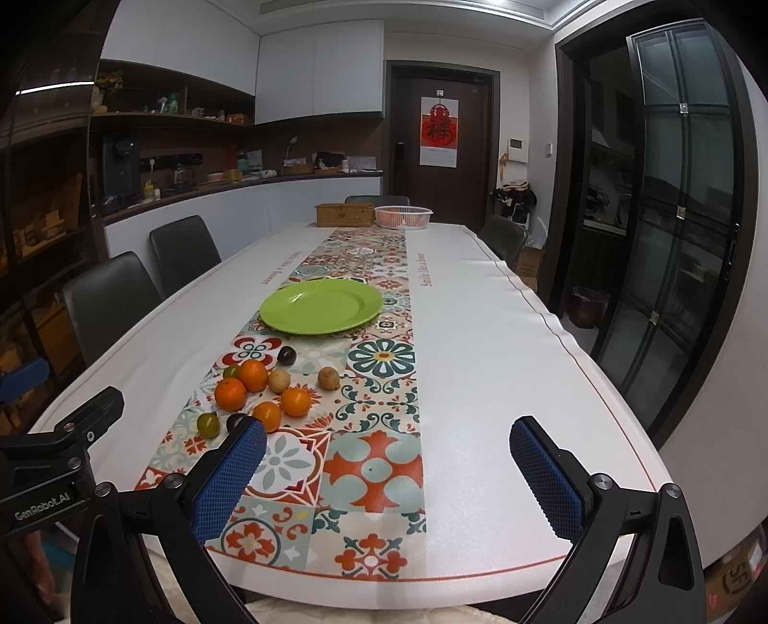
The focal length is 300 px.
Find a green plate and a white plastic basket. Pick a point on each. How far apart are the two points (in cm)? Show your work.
Green plate: at (318, 306), depth ≈ 53.3 cm
White plastic basket: at (393, 217), depth ≈ 120.6 cm
Offset across the image ≈ 46.3 cm
Depth offset = 120.6 - 53.3 = 67.3 cm
Distance = sqrt(offset across the image^2 + depth offset^2) = sqrt(46.3^2 + 67.3^2) = 81.7 cm
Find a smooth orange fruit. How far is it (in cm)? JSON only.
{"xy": [268, 410], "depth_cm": 27.8}
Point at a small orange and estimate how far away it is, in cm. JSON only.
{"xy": [230, 390], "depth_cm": 29.4}
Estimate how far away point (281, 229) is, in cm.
124.1
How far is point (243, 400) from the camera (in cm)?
30.4
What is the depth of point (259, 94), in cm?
160.8
